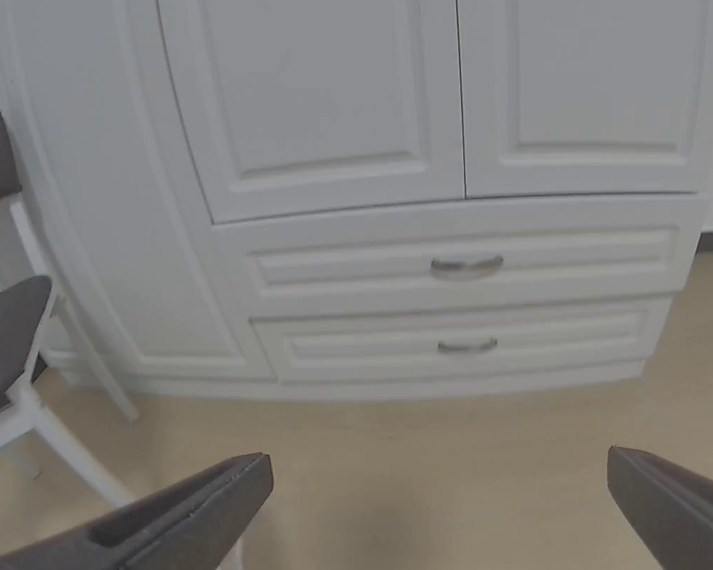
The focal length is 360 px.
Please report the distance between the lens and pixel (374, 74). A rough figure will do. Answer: 43 cm
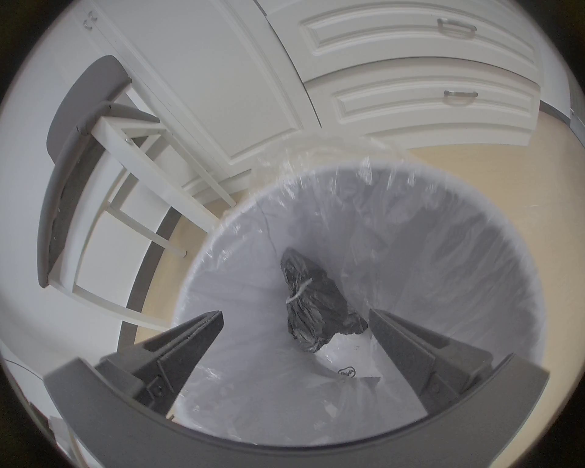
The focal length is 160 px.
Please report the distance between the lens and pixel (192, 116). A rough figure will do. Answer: 37 cm
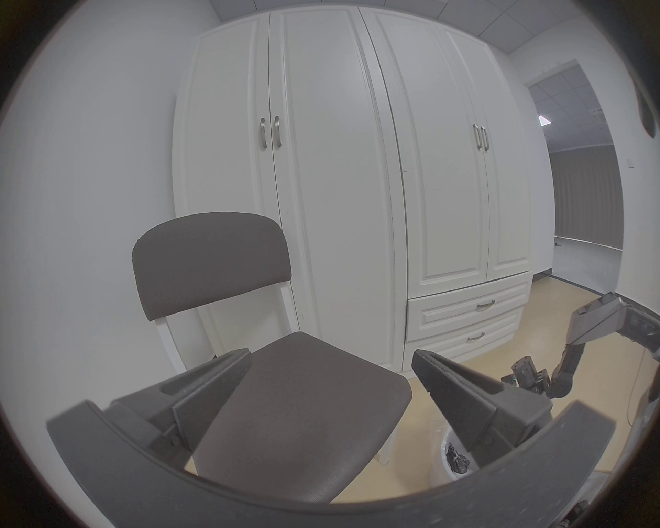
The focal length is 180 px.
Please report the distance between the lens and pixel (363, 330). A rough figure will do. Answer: 64 cm
